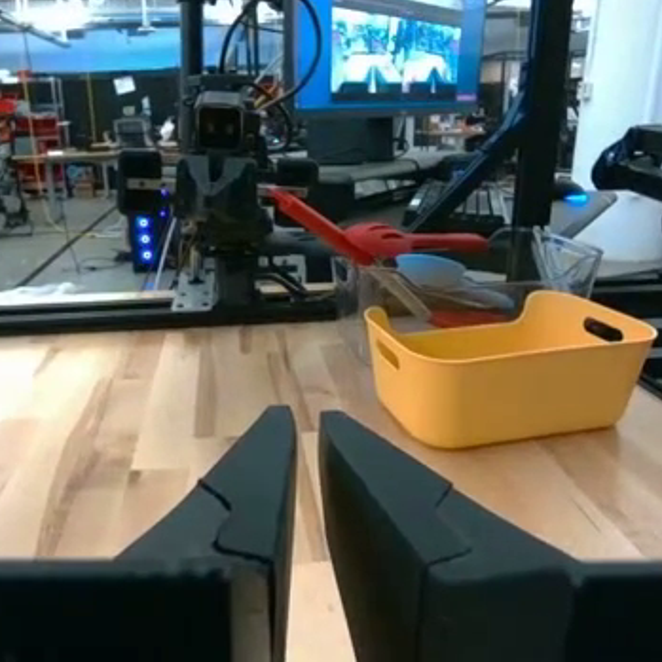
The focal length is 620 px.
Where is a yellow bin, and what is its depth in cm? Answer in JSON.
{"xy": [501, 376], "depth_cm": 45.1}
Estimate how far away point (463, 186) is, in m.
0.776
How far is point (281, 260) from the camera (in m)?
0.862
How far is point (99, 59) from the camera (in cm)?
440.9
